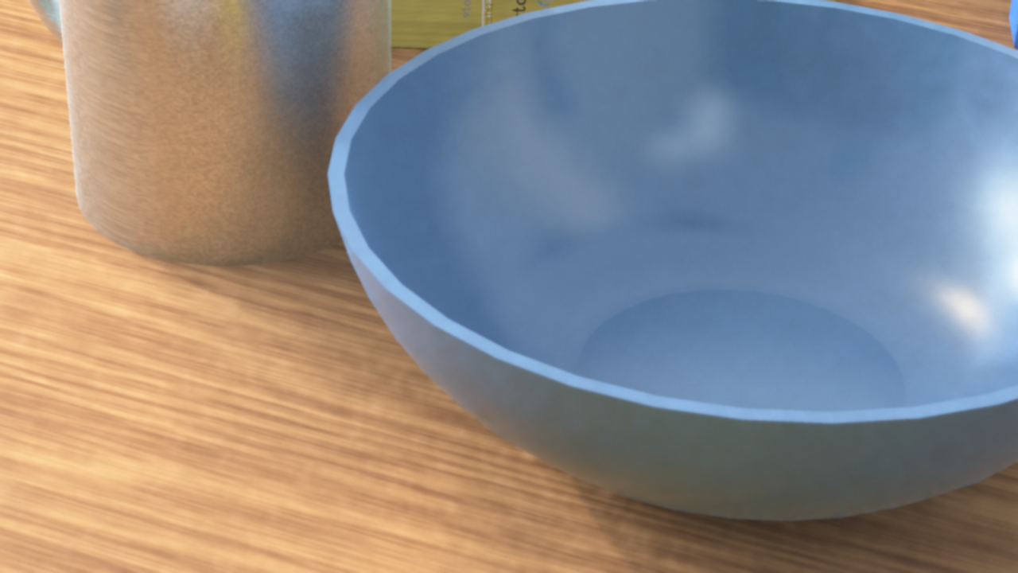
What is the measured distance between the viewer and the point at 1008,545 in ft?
1.32

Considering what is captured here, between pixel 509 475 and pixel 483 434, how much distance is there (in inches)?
0.53

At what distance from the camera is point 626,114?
1.578 feet

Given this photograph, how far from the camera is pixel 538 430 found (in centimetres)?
37.1

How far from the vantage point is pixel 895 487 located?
367 mm

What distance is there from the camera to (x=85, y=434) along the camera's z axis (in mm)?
425

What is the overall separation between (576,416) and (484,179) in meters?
0.11

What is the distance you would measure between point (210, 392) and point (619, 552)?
91mm

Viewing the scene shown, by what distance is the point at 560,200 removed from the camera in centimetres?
47.1

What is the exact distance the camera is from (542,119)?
0.47 m

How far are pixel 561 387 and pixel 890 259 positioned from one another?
133 mm

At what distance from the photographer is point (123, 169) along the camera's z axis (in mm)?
472

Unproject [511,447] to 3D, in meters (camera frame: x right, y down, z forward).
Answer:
(0.001, 0.030, 0.424)

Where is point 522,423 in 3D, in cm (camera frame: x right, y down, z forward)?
(0.2, 2.3, 37.2)

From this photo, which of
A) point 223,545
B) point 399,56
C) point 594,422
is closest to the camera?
point 594,422

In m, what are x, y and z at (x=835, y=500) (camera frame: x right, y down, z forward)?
(0.054, 0.035, 0.369)

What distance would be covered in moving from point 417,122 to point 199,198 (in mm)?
52

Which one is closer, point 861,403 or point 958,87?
point 861,403

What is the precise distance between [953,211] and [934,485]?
0.11 metres

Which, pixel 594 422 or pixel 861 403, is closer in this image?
pixel 594 422

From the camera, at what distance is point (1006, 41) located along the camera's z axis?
580 mm

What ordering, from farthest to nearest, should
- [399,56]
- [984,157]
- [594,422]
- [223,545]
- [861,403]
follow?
[399,56]
[984,157]
[861,403]
[223,545]
[594,422]
